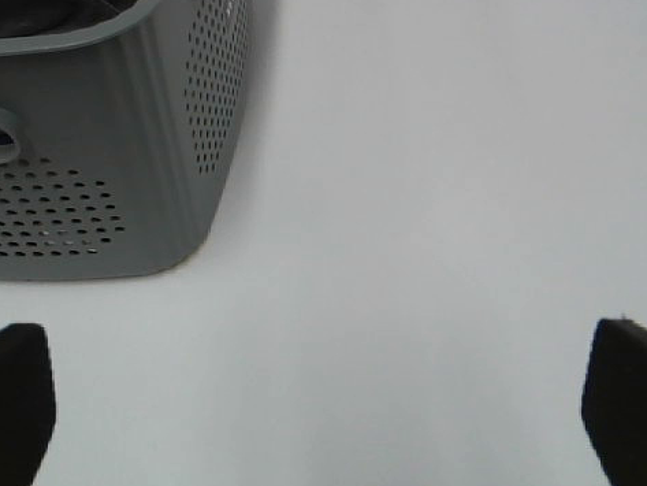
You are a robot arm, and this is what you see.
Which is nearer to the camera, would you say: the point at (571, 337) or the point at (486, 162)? The point at (571, 337).
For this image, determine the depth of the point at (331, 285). 418 millimeters.
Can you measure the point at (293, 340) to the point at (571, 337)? 160 millimeters.
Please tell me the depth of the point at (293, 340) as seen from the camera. 396 millimeters.
